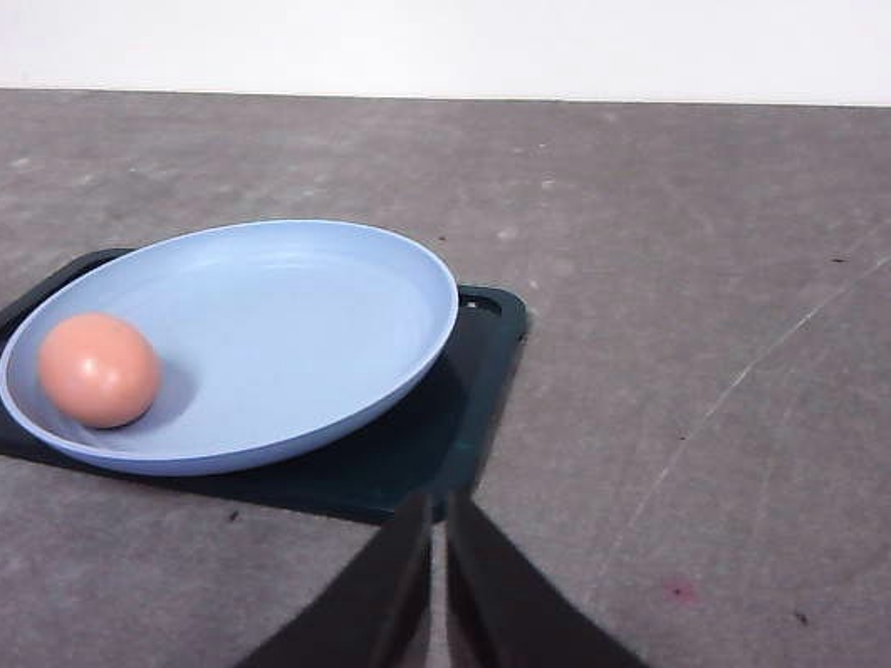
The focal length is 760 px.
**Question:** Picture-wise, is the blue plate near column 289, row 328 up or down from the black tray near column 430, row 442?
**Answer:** Up

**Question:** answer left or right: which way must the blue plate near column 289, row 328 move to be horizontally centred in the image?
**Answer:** Right

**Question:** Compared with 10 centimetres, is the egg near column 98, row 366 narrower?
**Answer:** Yes

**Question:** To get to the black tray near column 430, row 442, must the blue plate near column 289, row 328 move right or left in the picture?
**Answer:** Right

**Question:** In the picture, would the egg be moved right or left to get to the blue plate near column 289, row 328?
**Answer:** Right

